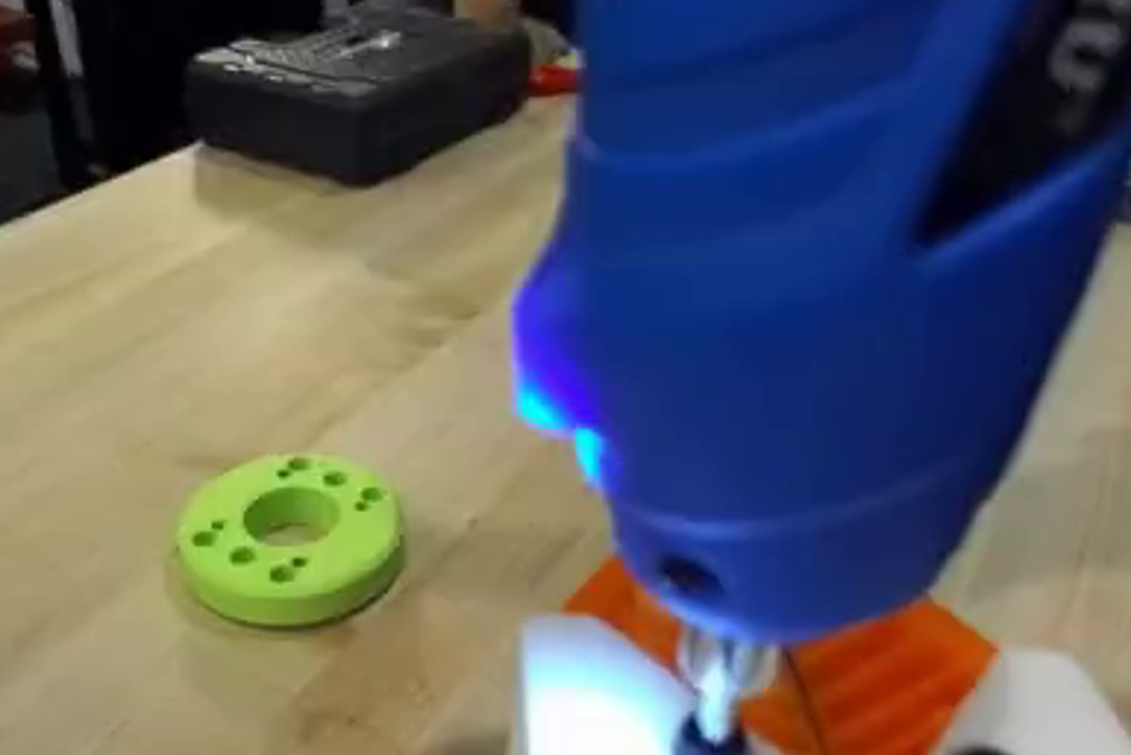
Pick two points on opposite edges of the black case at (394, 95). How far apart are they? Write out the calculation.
Actual size ≈ 25.9 cm
Endpoints: (189, 95), (524, 95)
Size in the image = 524 − 189 = 335 px
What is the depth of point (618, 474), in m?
0.122
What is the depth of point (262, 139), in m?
0.760
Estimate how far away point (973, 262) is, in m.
0.098
